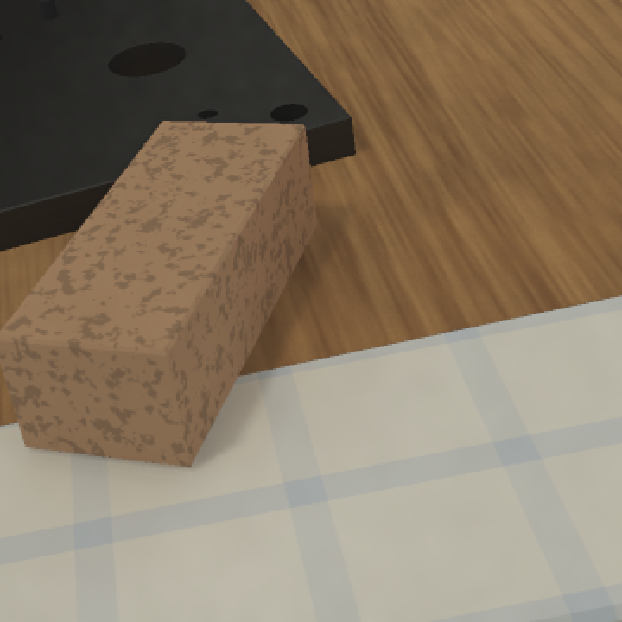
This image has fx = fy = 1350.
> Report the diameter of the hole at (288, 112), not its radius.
0.011 metres
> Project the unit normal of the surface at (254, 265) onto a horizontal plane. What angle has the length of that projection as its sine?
90 deg
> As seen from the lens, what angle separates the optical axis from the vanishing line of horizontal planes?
34 deg
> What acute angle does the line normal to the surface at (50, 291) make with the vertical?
0 deg
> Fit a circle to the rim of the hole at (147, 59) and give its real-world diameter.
0.026 metres
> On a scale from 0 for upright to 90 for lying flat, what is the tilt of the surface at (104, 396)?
0 deg
